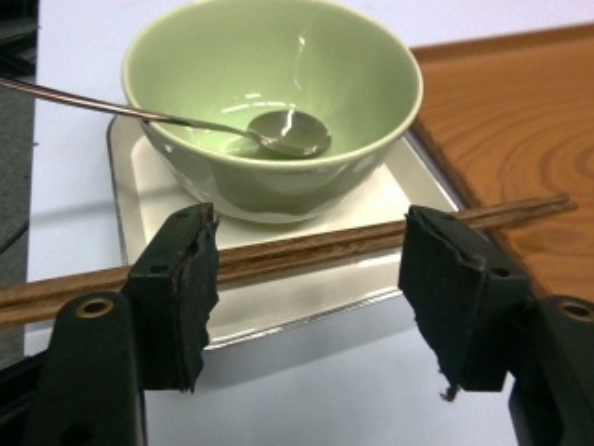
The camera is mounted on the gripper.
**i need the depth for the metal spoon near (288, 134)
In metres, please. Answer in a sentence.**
The metal spoon near (288, 134) has a depth from the camera of 0.203 metres.

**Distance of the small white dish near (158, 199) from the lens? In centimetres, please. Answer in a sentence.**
From the viewpoint of this photo, the small white dish near (158, 199) is 19.6 centimetres away.

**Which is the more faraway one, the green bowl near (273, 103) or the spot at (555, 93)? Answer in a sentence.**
Comparing how far the green bowl near (273, 103) and the spot at (555, 93) are from the camera, the farther is the spot at (555, 93).

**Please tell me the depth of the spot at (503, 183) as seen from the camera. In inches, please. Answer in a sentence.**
In camera coordinates, the spot at (503, 183) has a depth of 8.8 inches.

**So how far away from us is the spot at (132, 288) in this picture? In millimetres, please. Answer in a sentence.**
The spot at (132, 288) sits 71 millimetres from the camera.

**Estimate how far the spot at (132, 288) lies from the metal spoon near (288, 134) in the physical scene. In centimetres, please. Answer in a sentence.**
The metal spoon near (288, 134) and the spot at (132, 288) are 14.6 centimetres apart.

